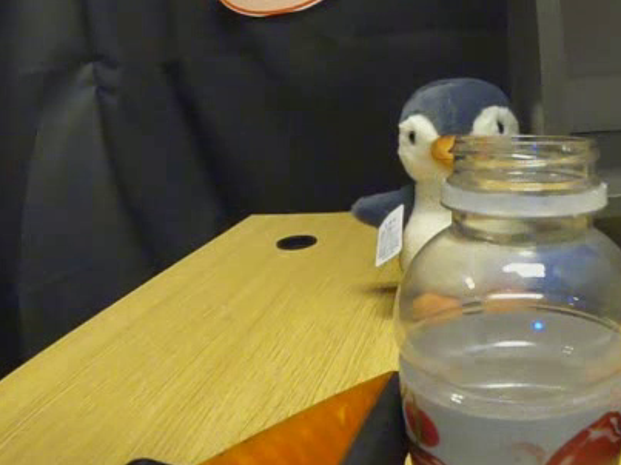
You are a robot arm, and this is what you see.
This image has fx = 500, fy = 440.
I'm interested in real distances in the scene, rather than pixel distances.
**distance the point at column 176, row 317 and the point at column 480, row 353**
approximately 447 mm

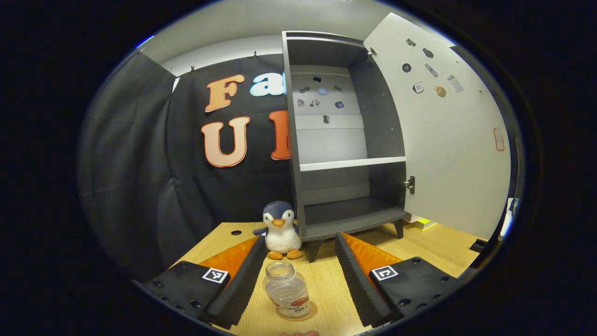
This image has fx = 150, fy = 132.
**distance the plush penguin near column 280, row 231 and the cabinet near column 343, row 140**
approximately 505 mm

